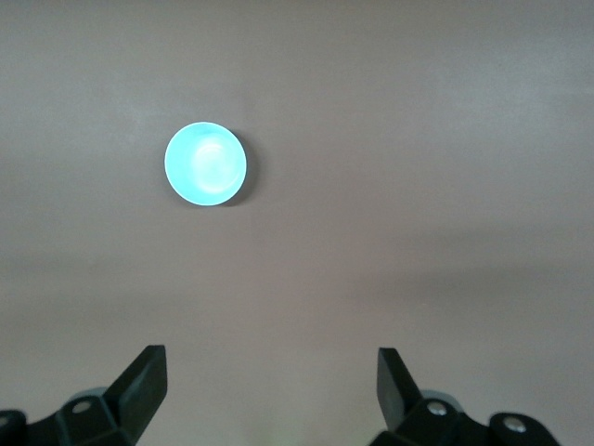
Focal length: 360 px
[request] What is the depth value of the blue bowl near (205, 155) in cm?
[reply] The blue bowl near (205, 155) sits about 55.5 cm away.
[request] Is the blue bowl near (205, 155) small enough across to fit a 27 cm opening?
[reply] yes
